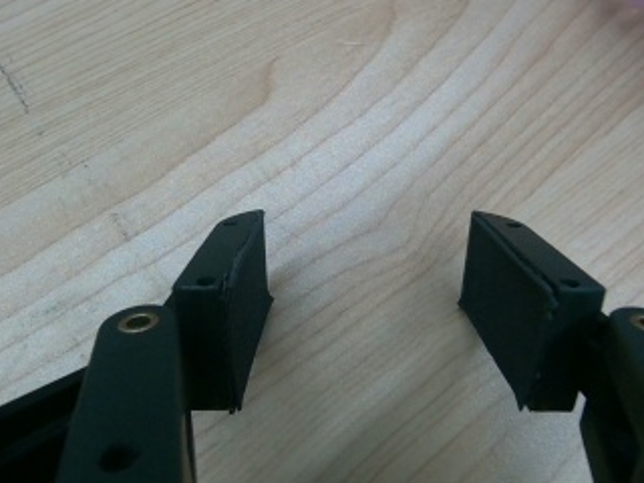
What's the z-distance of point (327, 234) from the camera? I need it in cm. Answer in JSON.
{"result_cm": 11.9}

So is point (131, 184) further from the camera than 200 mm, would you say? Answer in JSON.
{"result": false}

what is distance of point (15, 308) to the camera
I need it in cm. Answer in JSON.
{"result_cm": 11.2}

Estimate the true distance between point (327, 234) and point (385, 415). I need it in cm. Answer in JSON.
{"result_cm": 4.8}

